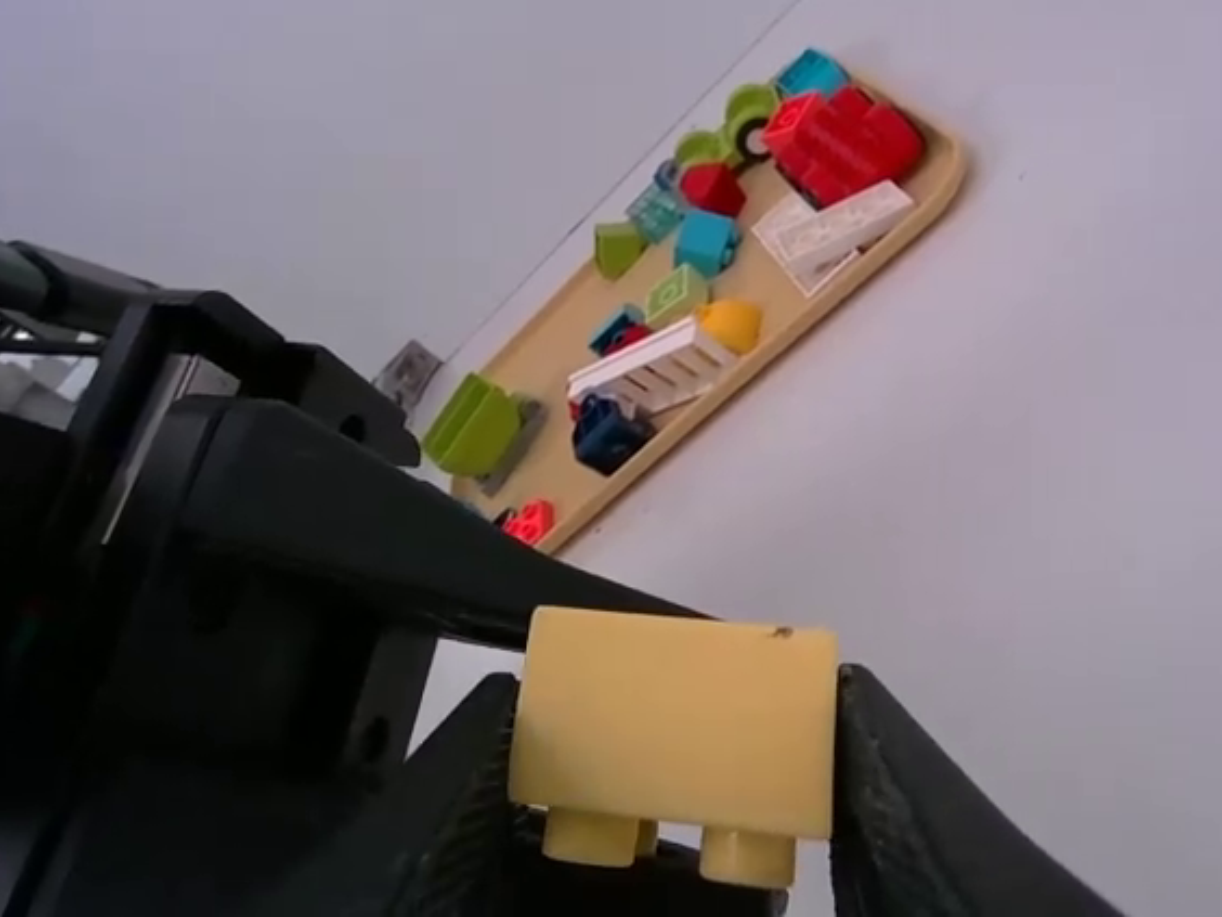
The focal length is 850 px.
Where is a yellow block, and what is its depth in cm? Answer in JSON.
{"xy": [677, 709], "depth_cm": 8.4}
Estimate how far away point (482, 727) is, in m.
0.078
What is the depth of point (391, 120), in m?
0.706
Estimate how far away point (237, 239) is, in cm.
74.1
